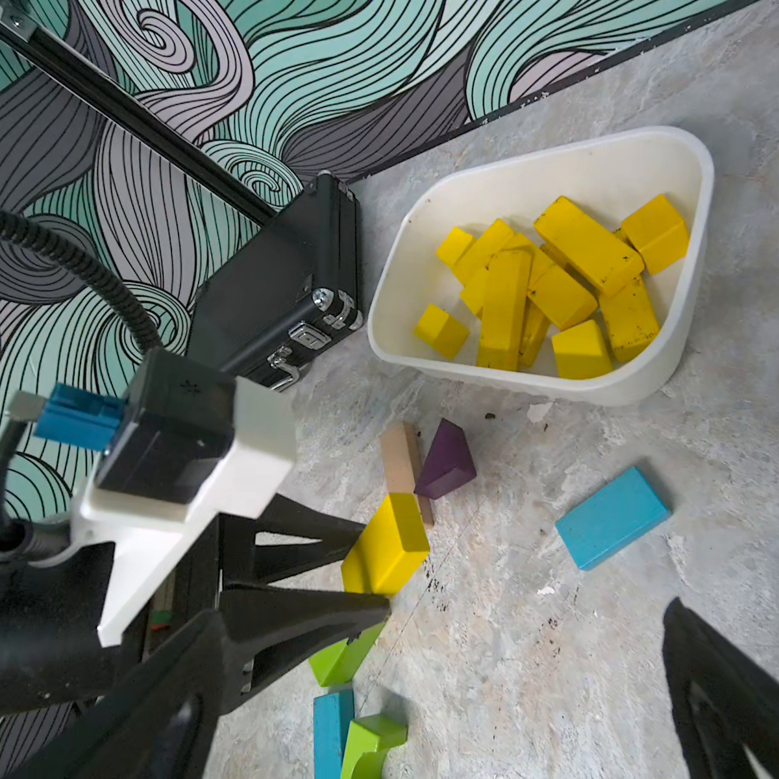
What is the separation between the fingertips and the yellow block seen at column 390, row 550? 10.5 centimeters
fingertips to the smooth white plastic bin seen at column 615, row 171, full move in tool frame pls 12.2 centimeters to the right, 7.6 centimeters up and 26.9 centimeters forward
Measured only along the gripper's pointing direction, how far away from the fingertips is the blue block seen at column 624, row 509? 13.4 centimeters
how far left or right do the fingers have to go to be in line with the blue block seen at column 624, row 509 10.8 centimeters to the right
